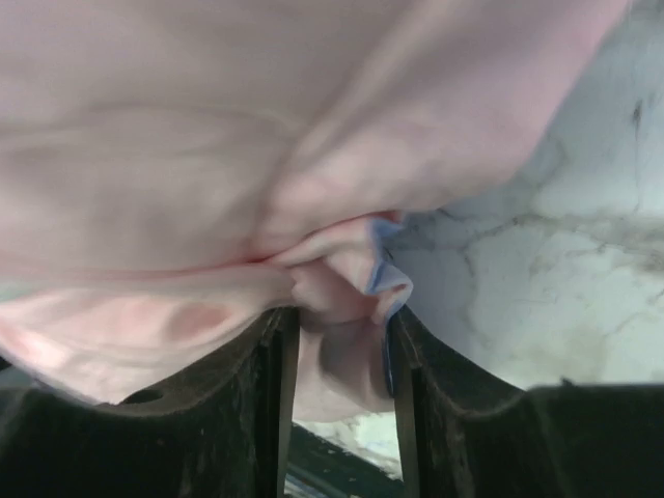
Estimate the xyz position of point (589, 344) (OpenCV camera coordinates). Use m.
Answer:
(0.120, 0.045, 0.200)

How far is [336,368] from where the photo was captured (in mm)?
150

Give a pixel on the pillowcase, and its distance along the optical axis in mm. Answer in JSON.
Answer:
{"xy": [331, 208], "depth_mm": 128}

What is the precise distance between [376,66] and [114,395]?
0.494ft

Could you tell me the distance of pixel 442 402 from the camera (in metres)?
0.07

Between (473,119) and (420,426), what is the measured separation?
0.08 meters

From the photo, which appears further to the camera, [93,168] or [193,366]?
[93,168]

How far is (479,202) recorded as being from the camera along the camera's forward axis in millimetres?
206

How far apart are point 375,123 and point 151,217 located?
0.219 feet

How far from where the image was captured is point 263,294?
138 mm

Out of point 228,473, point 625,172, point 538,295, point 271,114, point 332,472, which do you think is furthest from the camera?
point 332,472

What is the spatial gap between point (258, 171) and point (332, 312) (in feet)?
0.16

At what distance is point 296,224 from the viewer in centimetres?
13.1

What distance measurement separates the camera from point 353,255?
0.13 metres

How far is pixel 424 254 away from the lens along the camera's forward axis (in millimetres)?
230

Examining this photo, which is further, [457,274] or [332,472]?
[332,472]

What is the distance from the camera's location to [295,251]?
13.6cm

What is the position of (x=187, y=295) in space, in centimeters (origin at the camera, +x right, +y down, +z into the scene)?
(-4.4, 1.4, 14.1)
